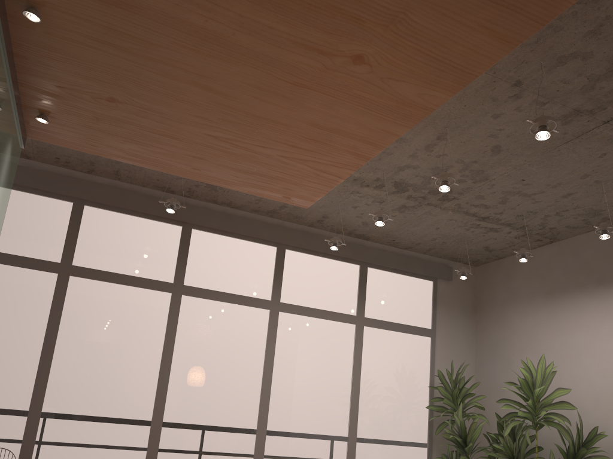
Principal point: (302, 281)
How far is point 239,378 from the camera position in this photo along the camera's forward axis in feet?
17.2

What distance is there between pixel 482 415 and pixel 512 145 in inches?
116

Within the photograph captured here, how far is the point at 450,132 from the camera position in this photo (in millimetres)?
3737

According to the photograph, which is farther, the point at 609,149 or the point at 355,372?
the point at 355,372

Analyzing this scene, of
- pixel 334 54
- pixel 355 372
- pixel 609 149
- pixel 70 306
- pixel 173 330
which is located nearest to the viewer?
pixel 334 54

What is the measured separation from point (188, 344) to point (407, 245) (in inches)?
109

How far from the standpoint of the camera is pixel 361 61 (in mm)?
1898

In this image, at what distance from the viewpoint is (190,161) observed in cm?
281

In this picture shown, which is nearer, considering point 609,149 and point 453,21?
point 453,21

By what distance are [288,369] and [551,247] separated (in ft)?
10.2

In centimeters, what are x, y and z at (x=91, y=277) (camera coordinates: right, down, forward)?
(-194, -3, 485)

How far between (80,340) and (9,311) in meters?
0.63

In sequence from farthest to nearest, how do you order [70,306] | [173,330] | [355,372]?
[355,372] → [173,330] → [70,306]

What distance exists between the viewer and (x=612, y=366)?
478 cm

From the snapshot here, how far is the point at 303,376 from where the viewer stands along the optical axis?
5503mm

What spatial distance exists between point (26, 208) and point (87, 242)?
1.95 ft

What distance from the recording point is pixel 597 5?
253 centimetres

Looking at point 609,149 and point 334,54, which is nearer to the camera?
point 334,54

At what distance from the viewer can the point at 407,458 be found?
5.81 meters

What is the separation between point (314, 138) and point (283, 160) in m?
0.29

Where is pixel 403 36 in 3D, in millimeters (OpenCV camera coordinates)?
(335, -814, 1759)

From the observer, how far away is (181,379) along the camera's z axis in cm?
501

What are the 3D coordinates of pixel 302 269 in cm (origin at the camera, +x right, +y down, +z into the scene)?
(-1, -13, 574)
